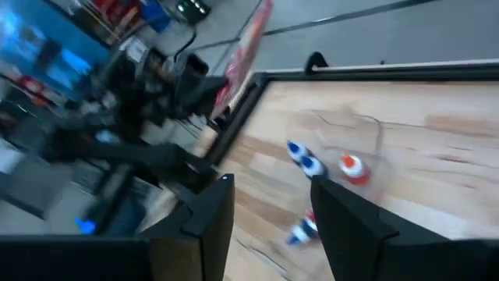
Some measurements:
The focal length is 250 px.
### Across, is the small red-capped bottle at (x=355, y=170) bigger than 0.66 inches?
yes

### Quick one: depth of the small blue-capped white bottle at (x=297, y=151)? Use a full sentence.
The picture puts the small blue-capped white bottle at (x=297, y=151) at a depth of 16.9 inches.

